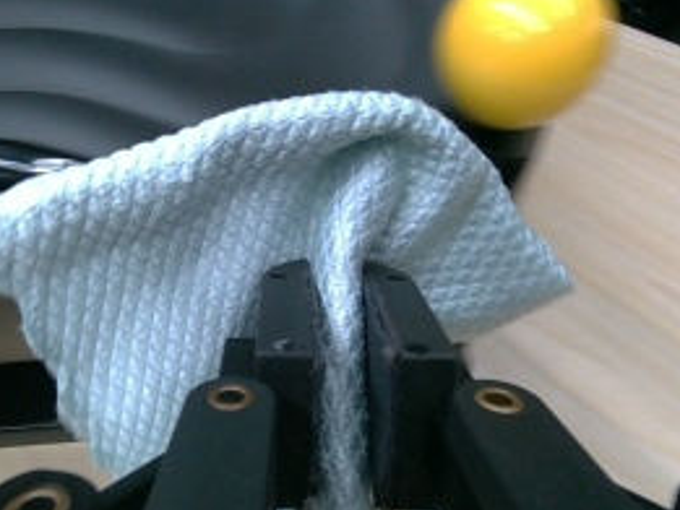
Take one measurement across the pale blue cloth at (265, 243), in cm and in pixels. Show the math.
True size ~ 8.0 cm
Edge pixels: (113, 475), (365, 92)
Size in pixels = sqrt((365 - 113)**2 + (475 - 92)**2) = 458 px
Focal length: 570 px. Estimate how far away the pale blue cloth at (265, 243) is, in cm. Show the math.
Distance = focal length * true size / size in pixels = 570 * 8.0 / 458 = 10.0 cm
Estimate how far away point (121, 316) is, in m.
0.095
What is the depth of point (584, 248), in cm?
24.4
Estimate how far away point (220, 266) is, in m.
0.099
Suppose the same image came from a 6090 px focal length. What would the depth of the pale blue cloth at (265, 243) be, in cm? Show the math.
Distance = focal length * true size / size in pixels = 6090 * 8.0 / 458 = 106.4 cm
